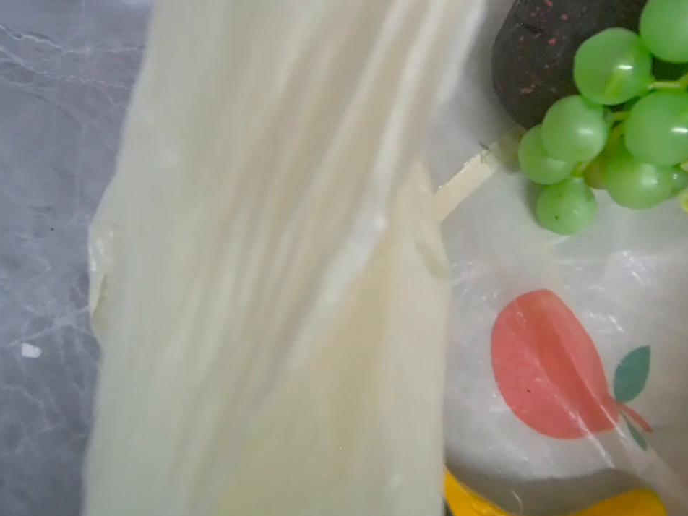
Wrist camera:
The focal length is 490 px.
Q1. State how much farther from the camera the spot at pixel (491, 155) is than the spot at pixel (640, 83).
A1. 2.1 inches

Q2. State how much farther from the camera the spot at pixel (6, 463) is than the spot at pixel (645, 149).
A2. 0.9 inches

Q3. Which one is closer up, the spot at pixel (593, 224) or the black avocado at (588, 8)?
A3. The black avocado at (588, 8)

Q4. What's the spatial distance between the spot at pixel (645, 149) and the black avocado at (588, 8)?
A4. 2.0 inches

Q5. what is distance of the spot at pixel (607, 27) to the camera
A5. 5.5 inches

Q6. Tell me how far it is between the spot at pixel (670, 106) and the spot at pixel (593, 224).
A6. 2.3 inches

